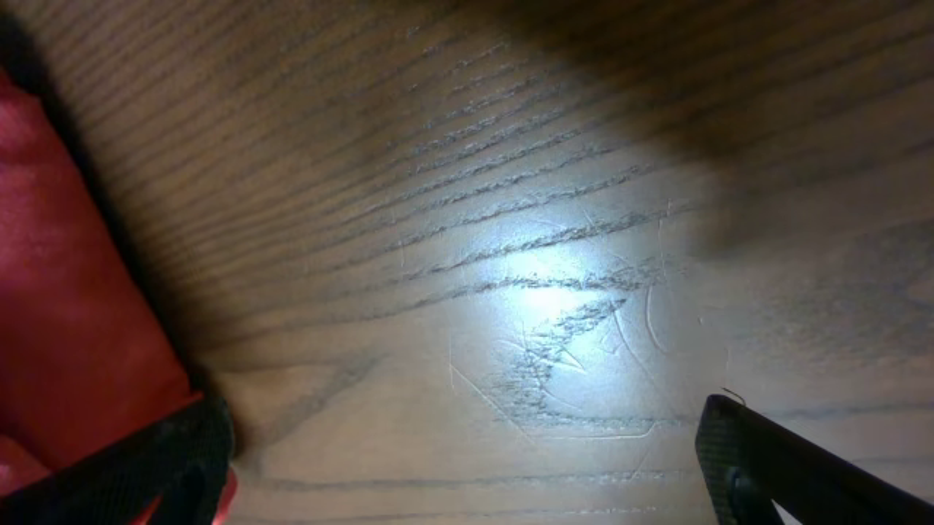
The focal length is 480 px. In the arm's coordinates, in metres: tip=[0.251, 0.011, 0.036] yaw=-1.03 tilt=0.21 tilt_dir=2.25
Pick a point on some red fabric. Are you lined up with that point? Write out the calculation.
Red fabric: pixel (92, 372)
Spot straight below the gripper: (499, 303)
Gap right in the picture ≈ -0.131 m
Gap up in the picture ≈ -0.028 m
Picture right, in the arm's axes = (cos(yaw), sin(yaw)) = (cos(-1.03), sin(-1.03)) = (0.515, -0.857)
Picture up, in the arm's axes = (-sin(yaw), cos(yaw)) = (0.857, 0.515)
Move = gap right × picture right + gap up × picture up = -0.131 × (0.515, -0.857) + (-0.028) × (0.857, 0.515) = (-0.091, 0.098) m
Target = tip + move = (0.251, 0.011) + (-0.091, 0.098) = (0.160, 0.109) m
Distance to move = √((-0.091)² + 0.098²) = 0.134 m
Lined up (within 0.02 m)? 0.134 ≥ 0.02, so no
